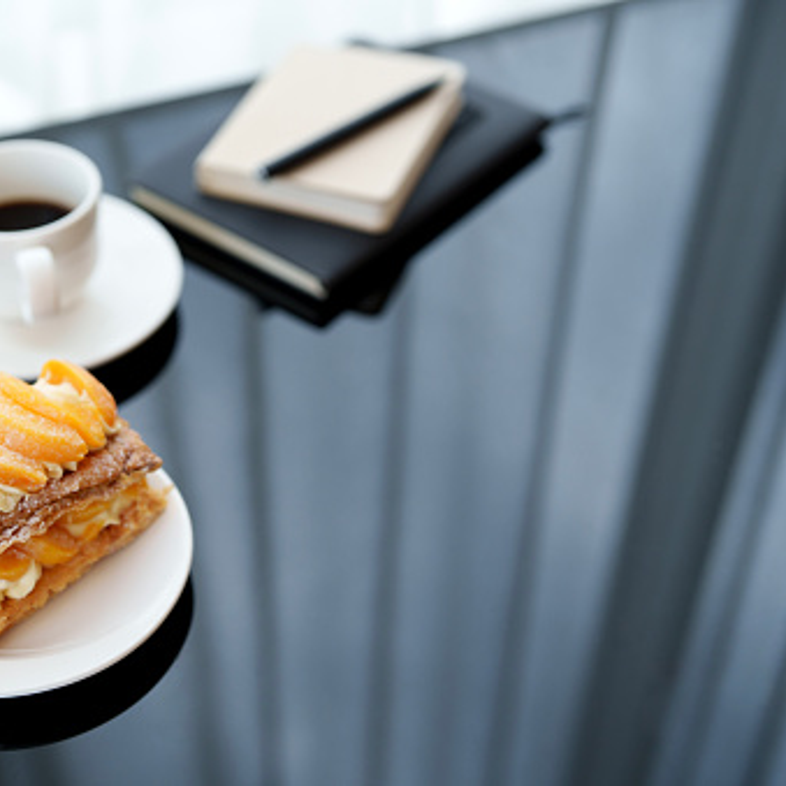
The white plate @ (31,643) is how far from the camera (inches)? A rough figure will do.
I'd say 33 in.
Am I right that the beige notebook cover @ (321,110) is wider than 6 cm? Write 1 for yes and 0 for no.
1
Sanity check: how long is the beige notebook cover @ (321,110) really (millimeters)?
147 mm or so.
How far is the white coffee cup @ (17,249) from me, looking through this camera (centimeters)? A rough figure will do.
I'd say 94 cm.
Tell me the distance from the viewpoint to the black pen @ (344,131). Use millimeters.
Its depth is about 1030 mm.
